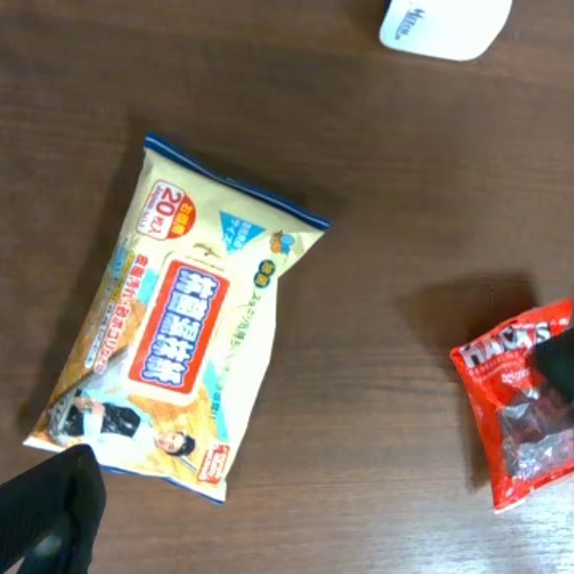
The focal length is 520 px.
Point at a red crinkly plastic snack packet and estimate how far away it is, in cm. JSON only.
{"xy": [538, 445], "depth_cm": 39.7}
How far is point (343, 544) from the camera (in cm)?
40.5
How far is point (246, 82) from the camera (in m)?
0.393
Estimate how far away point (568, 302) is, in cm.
42.2
